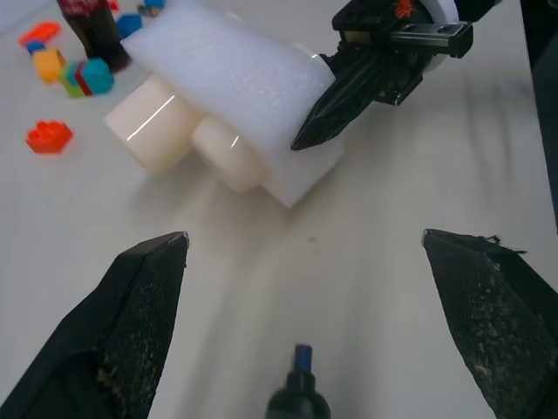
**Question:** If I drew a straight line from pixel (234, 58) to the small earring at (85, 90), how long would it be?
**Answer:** No small earring in view, so I can't say.

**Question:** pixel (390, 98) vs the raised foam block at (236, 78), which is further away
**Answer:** Pixel (390, 98)

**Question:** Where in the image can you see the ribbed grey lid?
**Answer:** I'd need a view that shows the ribbed grey lid, and this one doesn't.

